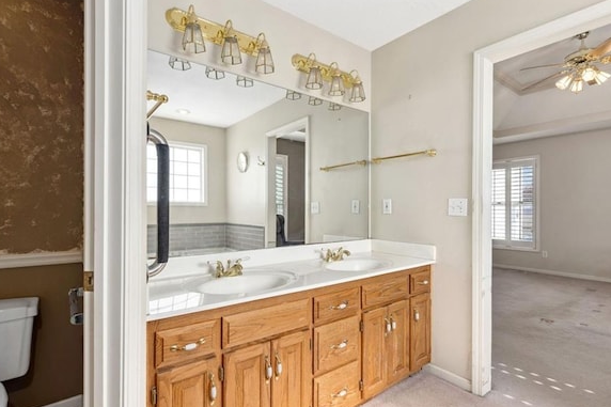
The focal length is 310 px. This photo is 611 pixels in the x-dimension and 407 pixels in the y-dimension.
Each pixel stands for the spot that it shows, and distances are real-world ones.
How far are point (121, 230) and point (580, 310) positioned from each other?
15.7 feet

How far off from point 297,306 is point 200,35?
147 cm

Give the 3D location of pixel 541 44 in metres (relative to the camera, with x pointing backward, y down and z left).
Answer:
(-1.82, -0.89, -1.32)

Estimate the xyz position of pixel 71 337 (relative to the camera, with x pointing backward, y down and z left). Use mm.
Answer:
(-1743, 769, 1350)

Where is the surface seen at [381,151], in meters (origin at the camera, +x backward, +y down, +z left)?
(-2.60, -0.43, -0.62)

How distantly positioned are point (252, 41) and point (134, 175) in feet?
4.76

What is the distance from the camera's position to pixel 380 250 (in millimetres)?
2572

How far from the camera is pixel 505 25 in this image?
1.92m

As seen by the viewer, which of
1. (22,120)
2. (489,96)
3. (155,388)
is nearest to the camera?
(155,388)

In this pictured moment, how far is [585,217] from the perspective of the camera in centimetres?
535

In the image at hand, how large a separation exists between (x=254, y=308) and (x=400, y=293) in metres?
1.05

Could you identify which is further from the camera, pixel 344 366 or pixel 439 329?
pixel 439 329

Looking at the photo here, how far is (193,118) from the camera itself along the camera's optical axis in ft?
6.06

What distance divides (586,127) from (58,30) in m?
6.78

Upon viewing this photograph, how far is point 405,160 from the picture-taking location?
243 centimetres

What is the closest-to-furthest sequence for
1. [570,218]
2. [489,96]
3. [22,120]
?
[22,120], [489,96], [570,218]

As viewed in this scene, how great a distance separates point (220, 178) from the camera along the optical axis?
77.0 inches

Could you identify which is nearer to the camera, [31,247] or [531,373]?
[31,247]

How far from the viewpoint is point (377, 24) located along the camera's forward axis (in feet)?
7.56

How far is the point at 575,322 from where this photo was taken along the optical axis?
10.8ft

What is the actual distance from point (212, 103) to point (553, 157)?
248 inches

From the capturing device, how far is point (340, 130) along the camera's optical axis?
2.53 meters

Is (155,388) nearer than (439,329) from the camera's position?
Yes
